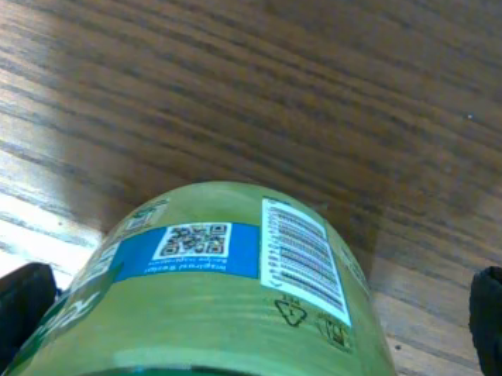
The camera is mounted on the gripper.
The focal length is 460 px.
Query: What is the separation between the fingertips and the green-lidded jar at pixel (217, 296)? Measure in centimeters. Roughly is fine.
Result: 3
